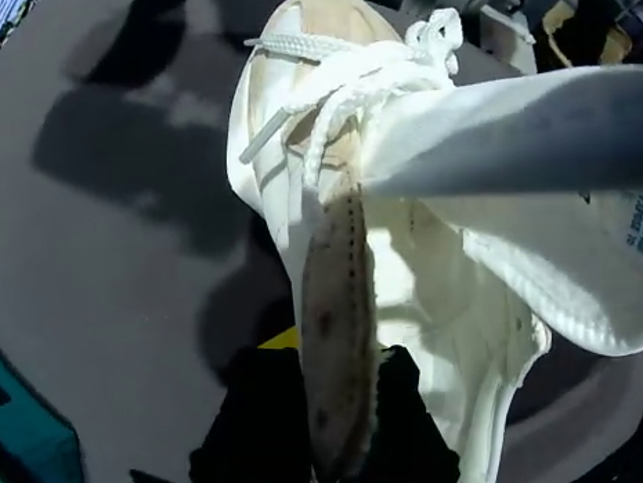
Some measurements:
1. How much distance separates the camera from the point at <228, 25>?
25.6 centimeters
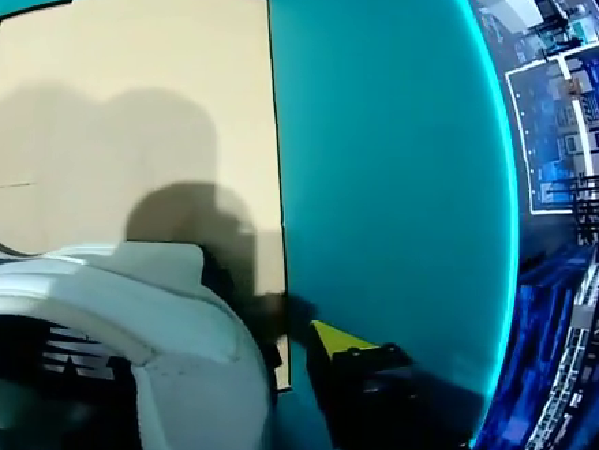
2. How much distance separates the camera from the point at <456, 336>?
6.7 centimeters
